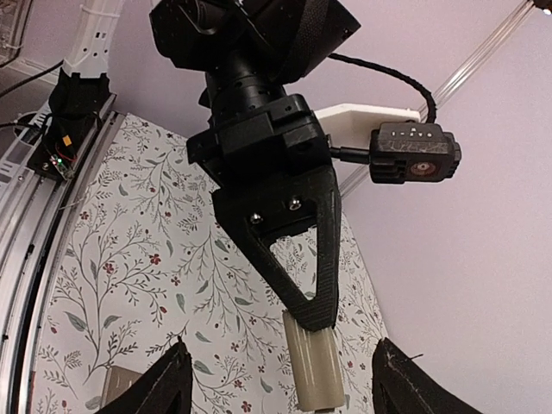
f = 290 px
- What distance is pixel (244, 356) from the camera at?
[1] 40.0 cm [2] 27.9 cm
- 1
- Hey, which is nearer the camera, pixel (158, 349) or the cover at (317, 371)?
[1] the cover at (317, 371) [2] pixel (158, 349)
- 1
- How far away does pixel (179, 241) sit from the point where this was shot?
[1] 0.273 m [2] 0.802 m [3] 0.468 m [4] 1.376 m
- 3
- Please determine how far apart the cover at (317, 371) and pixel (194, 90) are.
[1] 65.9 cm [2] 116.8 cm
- 1
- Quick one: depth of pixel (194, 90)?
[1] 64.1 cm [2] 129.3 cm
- 1
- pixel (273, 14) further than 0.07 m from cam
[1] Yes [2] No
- 1
